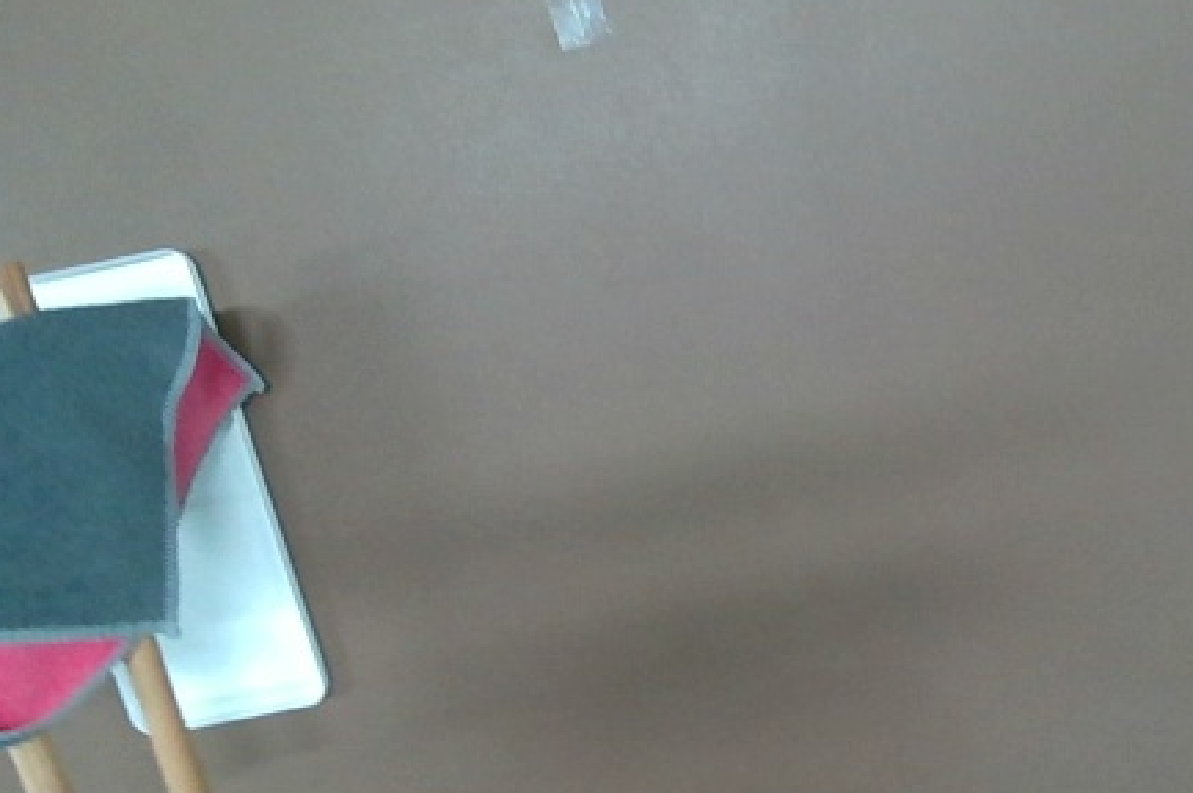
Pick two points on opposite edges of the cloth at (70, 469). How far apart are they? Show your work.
Physical size: about 14.2 cm
Edges: (34, 318), (117, 660)
Apparent size = sqrt((117 - 34)^2 + (660 - 318)^2) = 352 px
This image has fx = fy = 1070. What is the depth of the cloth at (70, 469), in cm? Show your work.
Depth = focal length * physical size / apparent size = 1070 * 14.2 / 352 = 43.2 cm
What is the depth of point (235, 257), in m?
0.513
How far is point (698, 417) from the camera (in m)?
0.535
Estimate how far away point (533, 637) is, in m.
0.563
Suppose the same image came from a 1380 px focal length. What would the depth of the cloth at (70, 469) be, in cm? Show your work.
Depth = focal length * physical size / apparent size = 1380 * 14.2 / 352 = 55.7 cm
